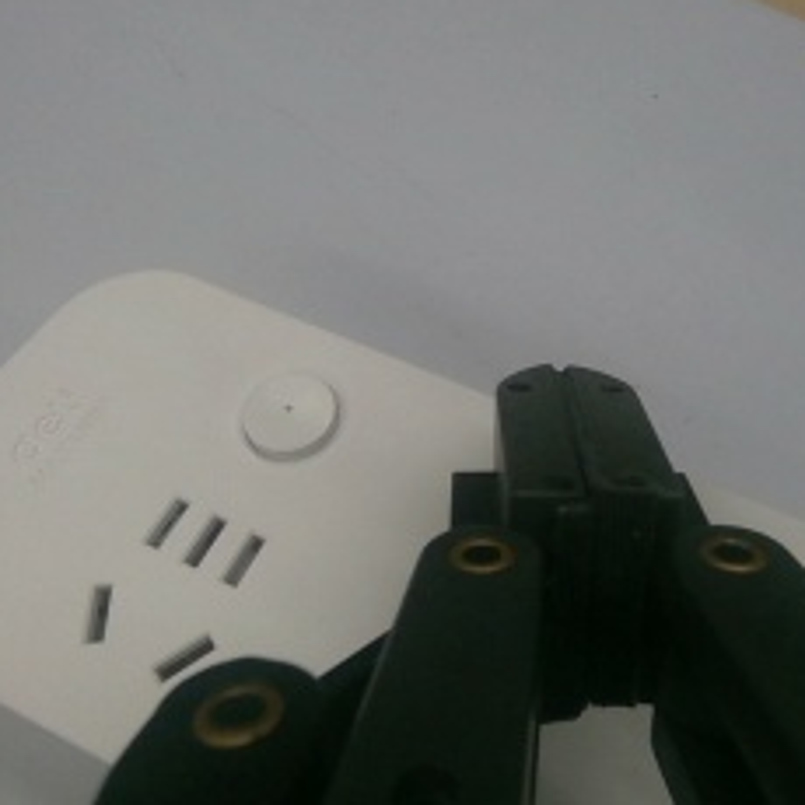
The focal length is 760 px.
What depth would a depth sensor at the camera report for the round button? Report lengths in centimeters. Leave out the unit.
11.3
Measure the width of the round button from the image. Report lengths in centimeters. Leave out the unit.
1.4
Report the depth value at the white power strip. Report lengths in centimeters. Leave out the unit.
10.7
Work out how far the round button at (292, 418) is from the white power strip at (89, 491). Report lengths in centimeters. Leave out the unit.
3.0
